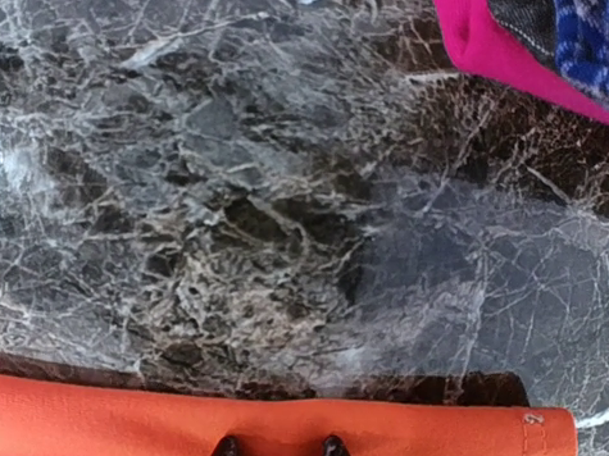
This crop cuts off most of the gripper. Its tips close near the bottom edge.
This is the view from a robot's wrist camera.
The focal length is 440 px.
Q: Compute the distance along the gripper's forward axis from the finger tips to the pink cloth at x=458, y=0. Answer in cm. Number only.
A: 2.7
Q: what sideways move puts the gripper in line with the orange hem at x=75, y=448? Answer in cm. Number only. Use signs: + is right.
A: -4.8
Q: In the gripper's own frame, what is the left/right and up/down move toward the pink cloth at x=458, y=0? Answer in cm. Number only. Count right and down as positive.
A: +3.6, -9.7
